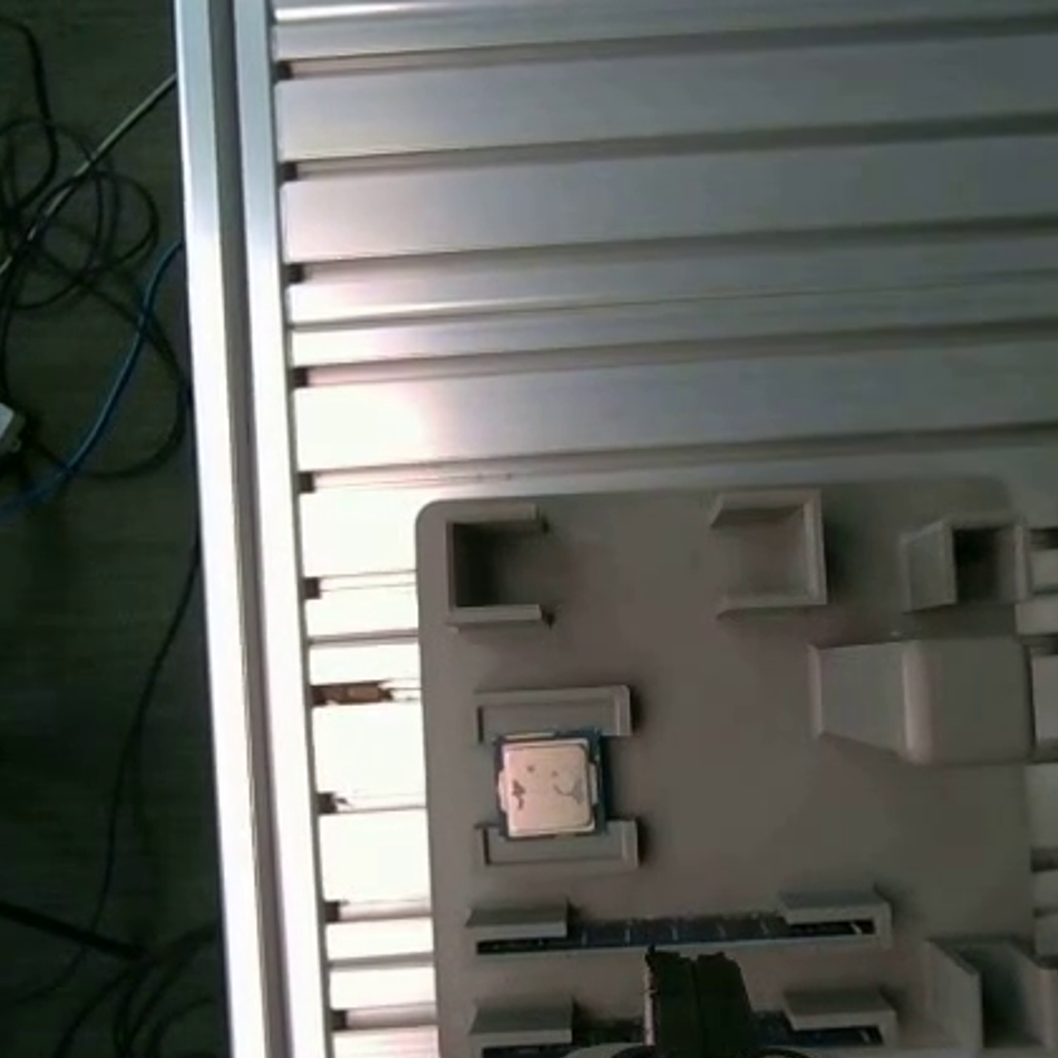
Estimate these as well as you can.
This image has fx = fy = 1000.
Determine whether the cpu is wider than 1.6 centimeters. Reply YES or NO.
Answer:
YES
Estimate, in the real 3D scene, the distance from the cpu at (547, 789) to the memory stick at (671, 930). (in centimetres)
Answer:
6.7
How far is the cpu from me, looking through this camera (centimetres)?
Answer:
34.9
